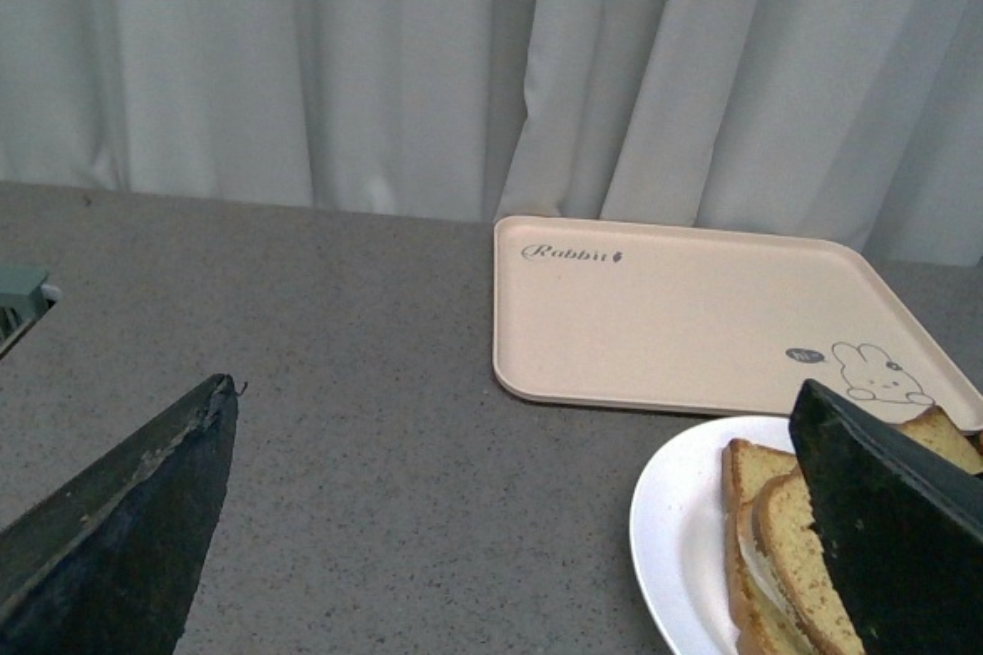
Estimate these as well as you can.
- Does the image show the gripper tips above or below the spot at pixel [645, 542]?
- In the image, the gripper tips are above the spot at pixel [645, 542].
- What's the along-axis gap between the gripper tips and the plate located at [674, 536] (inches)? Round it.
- I'd say 7 inches.
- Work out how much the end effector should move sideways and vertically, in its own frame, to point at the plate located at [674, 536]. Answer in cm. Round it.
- Move 12 centimetres to the right and 25 centimetres down.
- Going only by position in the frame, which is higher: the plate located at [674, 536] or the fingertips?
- In the frame, the fingertips appear higher than the plate located at [674, 536].
